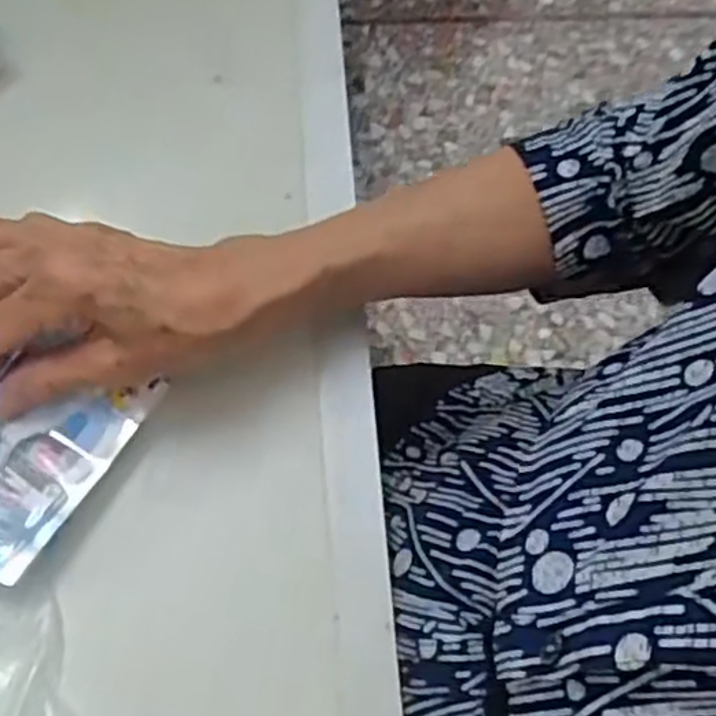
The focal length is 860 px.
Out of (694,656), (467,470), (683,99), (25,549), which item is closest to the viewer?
(694,656)

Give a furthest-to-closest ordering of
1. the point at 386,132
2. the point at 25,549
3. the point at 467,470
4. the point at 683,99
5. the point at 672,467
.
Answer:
the point at 386,132 > the point at 467,470 > the point at 683,99 > the point at 25,549 > the point at 672,467

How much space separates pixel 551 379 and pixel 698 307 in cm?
20.4

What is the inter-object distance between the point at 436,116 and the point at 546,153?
0.893 metres

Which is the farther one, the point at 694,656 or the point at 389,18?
the point at 389,18

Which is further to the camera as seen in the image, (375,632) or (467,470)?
(467,470)

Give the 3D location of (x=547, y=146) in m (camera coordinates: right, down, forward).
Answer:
(0.084, -0.095, 0.400)

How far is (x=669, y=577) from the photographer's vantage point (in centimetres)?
28.2

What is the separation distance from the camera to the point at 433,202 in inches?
15.19

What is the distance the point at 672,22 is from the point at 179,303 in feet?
4.097

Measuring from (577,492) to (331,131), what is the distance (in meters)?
0.231

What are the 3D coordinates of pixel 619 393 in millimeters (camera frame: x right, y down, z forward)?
(95, 13, 328)

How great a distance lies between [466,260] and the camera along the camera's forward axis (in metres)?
0.387

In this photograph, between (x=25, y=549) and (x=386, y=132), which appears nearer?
(x=25, y=549)

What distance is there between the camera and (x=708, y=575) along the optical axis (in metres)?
0.269

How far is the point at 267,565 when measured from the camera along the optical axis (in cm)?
38.8

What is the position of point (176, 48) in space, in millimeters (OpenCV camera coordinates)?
(-104, -176, 485)

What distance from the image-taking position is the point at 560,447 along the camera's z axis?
1.136 ft

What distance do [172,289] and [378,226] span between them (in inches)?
3.78

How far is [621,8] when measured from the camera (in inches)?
53.69

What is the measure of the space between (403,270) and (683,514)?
15.3 cm

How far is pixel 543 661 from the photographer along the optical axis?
1.035 feet

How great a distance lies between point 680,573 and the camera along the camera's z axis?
0.279m
